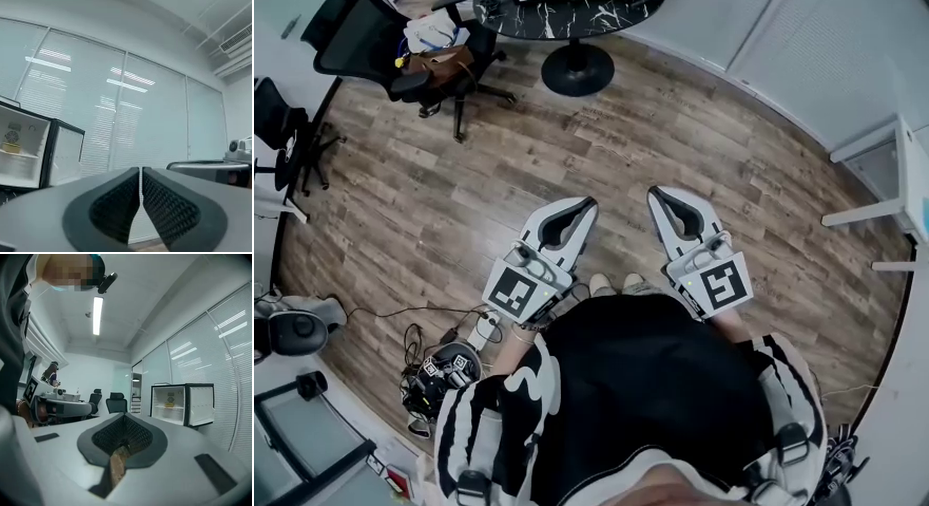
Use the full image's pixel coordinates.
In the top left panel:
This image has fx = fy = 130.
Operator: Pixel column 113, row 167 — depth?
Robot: 1.43 m
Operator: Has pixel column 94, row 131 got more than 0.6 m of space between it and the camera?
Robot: yes
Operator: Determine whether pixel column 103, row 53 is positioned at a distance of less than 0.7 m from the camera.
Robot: no
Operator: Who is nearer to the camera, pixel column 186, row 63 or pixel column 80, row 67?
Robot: pixel column 80, row 67
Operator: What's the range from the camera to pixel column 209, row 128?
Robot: 2.06 m
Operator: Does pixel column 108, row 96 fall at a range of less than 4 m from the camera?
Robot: yes
